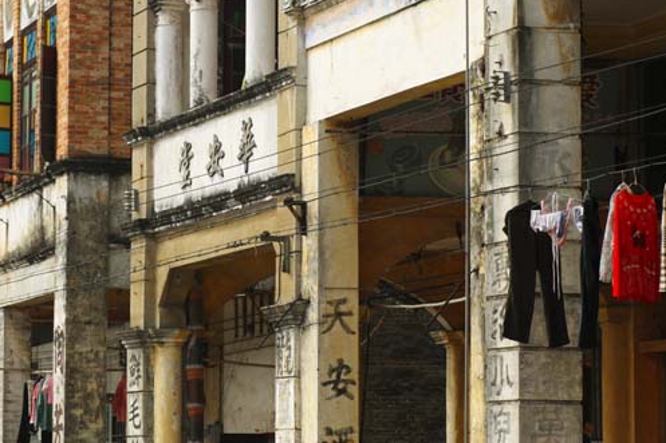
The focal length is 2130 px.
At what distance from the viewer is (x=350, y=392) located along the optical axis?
20532 mm

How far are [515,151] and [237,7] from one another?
9.56 m

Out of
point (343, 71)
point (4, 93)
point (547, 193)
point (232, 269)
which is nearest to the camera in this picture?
point (547, 193)

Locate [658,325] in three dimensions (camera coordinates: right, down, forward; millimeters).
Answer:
(3268, 1050, 21748)

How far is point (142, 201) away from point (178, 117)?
148 cm

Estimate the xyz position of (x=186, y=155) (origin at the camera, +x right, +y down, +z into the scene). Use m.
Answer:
(-1.65, -0.74, 24.12)

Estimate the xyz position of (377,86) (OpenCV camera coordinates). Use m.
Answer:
(0.40, -1.24, 19.57)

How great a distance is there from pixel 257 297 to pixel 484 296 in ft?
43.2

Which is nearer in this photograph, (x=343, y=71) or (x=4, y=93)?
(x=343, y=71)

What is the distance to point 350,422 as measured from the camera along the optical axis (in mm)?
20520

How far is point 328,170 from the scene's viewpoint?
2077 centimetres

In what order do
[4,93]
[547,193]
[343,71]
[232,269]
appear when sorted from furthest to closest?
[4,93]
[232,269]
[343,71]
[547,193]

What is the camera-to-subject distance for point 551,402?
1657 cm

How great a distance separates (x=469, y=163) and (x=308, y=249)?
3.69 meters

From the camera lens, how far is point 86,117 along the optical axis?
2695 cm

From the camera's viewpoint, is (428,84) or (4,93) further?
(4,93)

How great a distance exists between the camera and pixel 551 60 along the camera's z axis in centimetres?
1676

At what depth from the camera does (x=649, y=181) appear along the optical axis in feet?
71.3

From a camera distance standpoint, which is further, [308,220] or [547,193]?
[308,220]

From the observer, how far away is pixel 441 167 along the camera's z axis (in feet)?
71.4

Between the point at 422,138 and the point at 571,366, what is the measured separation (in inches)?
216

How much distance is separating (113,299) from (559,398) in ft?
41.8

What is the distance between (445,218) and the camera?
71.7 ft
